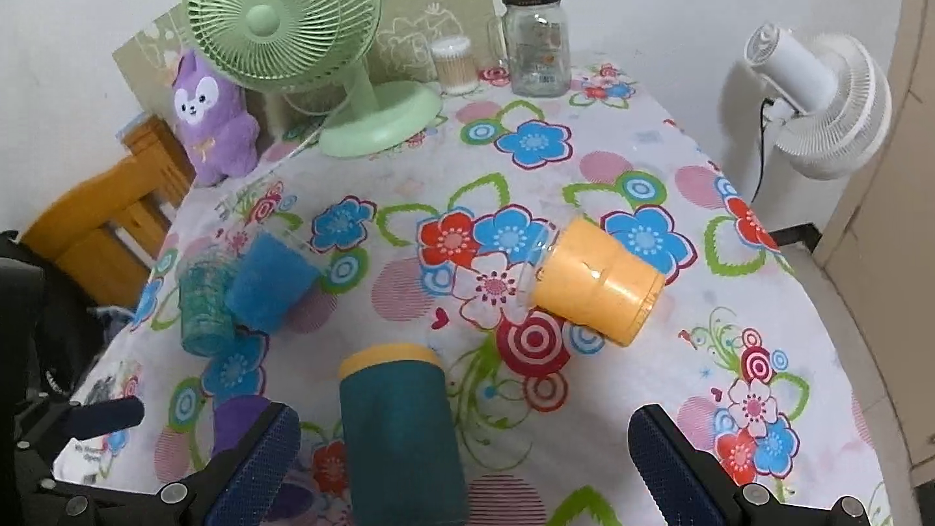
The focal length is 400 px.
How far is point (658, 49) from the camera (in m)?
0.535
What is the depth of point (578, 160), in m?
0.376
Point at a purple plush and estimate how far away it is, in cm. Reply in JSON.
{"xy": [218, 135], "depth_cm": 46.0}
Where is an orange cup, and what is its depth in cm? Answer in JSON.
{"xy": [587, 281], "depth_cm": 22.8}
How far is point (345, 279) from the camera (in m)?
0.346
